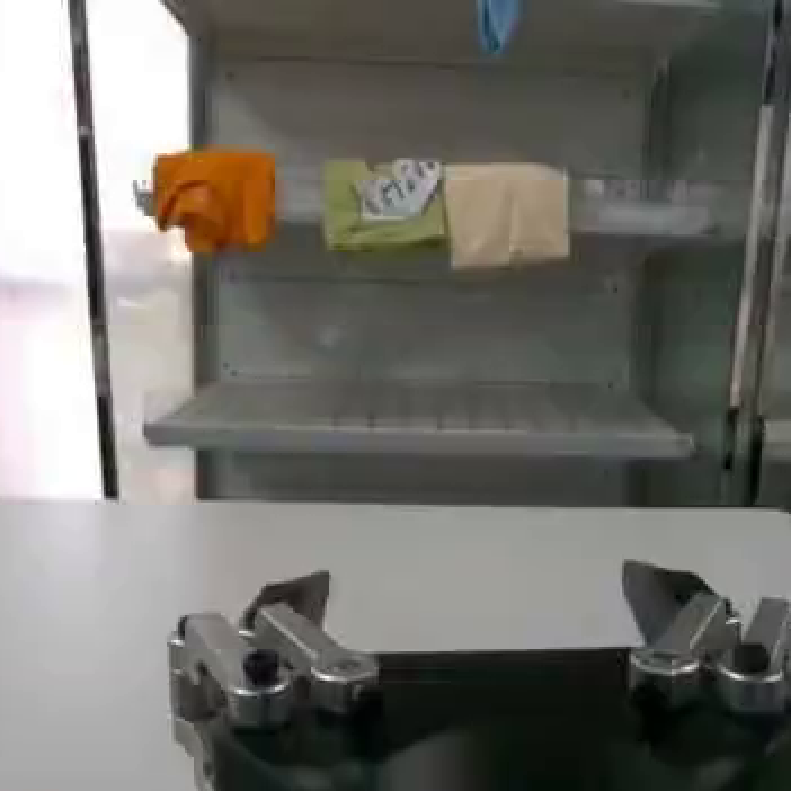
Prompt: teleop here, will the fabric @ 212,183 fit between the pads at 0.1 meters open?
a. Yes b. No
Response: b.

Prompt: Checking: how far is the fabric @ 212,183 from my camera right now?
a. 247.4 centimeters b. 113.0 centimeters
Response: b.

